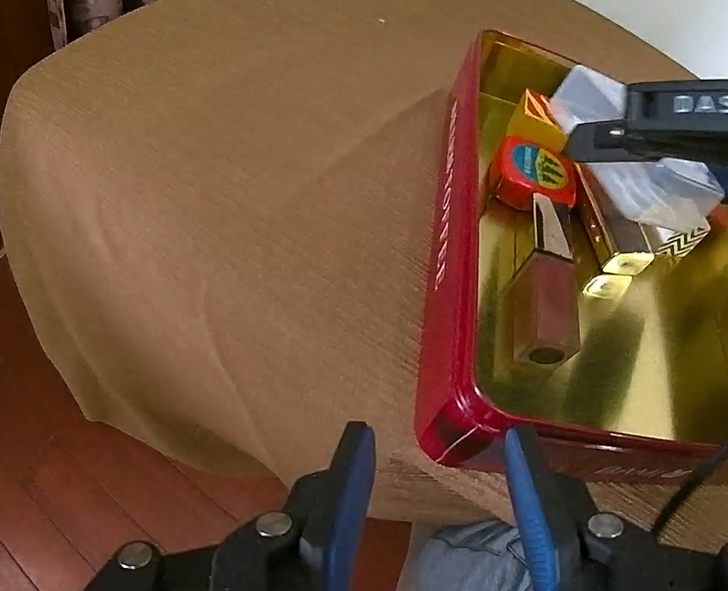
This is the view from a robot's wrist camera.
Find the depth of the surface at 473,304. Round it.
14 centimeters or so.
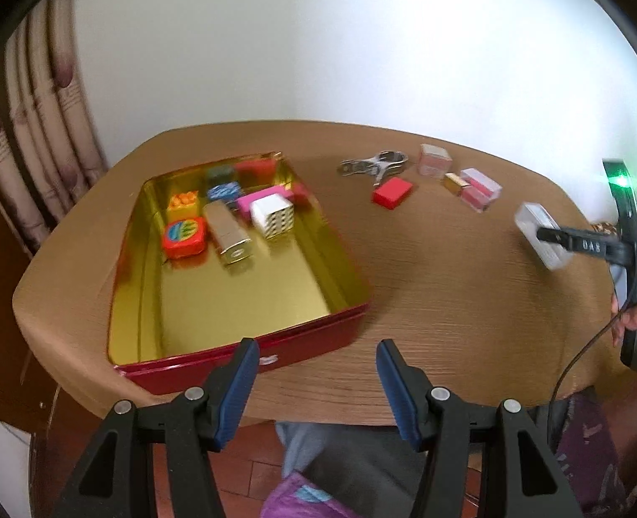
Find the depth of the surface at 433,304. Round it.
22 centimeters or so.
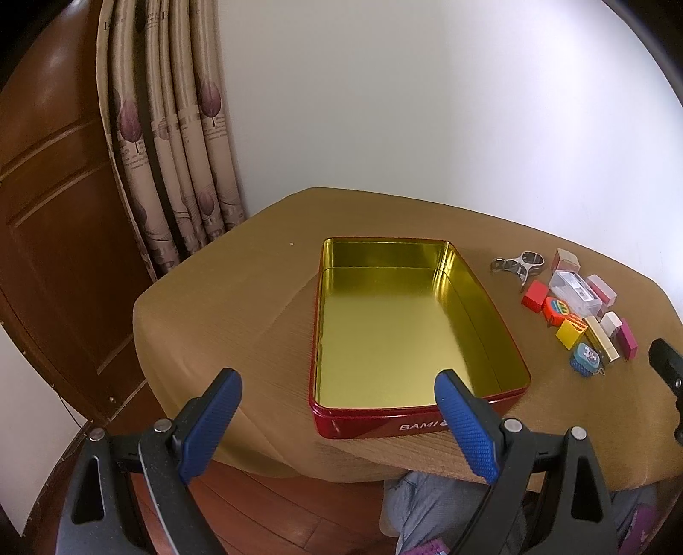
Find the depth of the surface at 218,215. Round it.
83 centimeters or so.
